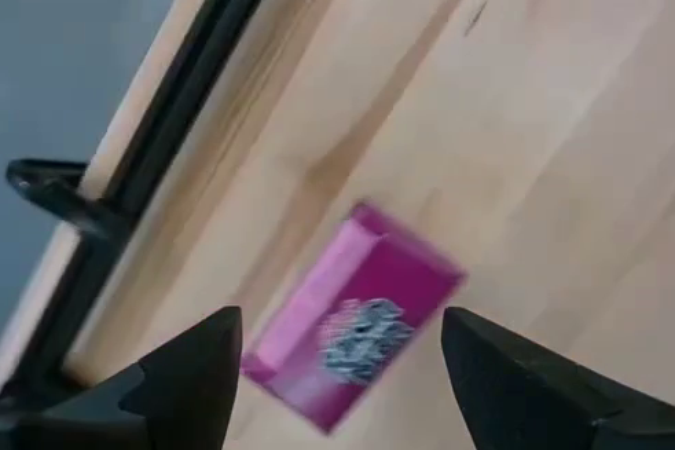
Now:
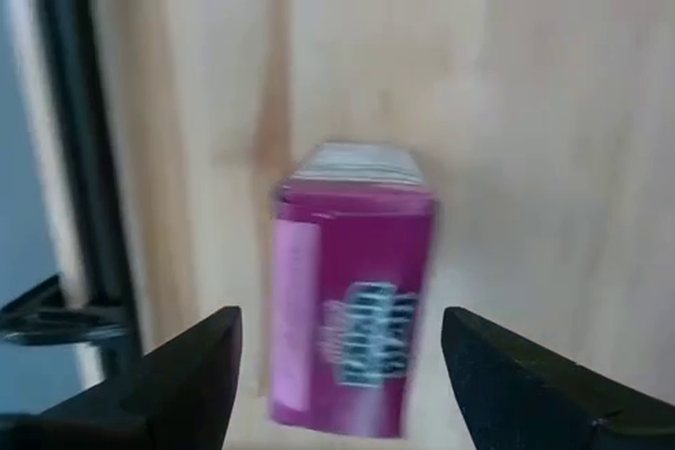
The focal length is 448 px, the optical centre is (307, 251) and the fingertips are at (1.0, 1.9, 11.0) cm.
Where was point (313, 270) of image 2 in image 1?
[352, 270]
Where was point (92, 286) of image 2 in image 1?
[112, 190]
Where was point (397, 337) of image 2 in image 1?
[380, 352]
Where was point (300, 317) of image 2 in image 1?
[321, 298]
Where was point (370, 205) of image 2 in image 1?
[418, 250]
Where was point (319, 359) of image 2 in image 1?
[313, 338]
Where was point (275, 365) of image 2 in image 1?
[277, 323]
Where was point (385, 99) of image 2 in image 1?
[433, 196]
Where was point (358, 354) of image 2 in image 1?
[344, 350]
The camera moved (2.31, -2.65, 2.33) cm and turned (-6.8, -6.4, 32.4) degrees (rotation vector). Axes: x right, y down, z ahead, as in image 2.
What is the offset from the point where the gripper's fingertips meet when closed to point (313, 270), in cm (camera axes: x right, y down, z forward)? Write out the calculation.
Same point in image 1: (352, 270)
Lens distortion: small
Corrected for the turn = (352, 270) rotated by (6.8, 6.4, -32.4) degrees = (390, 178)
Parallax in y = 178 − 270 = -92 px
Pixels from centre = 178 − 251 = -73 px
Depth = (focal length × move down − pixels from centre × move ahead) / parallax = (448 × (-2.65) − (-73) × 2.33) / (-92) = (-1187.2 − (-170.09)) / (-92) = -1017.11 / (-92) = 11.1 cm
Right of the camera = (x − centre x) × depth / focal length = (313 − 307) × 11.1 / 448 = 0.1 cm
Down from the camera = (y − centre y) × depth / focal length = (270 − 251) × 11.1 / 448 = 0.5 cm
From the fingertips = (right, down, depth) − fingertips = (0.1, 0.5, 11.1) − (1.0, 1.9, 11.0) = (-0.9, -1.4, 0.1) cm
Between the fingers? maybe
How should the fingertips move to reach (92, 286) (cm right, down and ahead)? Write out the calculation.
Same point in image 1: (112, 190)
Lens distortion: small
Corrected for the turn = (112, 190) rotated by (6.8, 6.4, -32.4) degrees = (149, 239)
Parallax in x = 149 − 92 = 57 px
Pixels from centre = 149 − 307 = -158 px
Depth = (focal length × move right − pixels from centre × move ahead) / parallax = (448 × 2.31 − (-158) × 2.33) / 57 = (1034.88 − (-368.14)) / 57 = 1403.02 / 57 = 24.6 cm
Right of the camera = (x − centre x) × depth / focal length = (92 − 307) × 24.6 / 448 = -11.8 cm
Down from the camera = (y − centre y) × depth / focal length = (286 − 251) × 24.6 / 448 = 1.9 cm
From the fingertips = (right, down, depth) − fingertips = (-11.8, 1.9, 24.6) − (1.0, 1.9, 11.0) = (-12.8, 0.0, 13.6) cm
Between the fingers? no
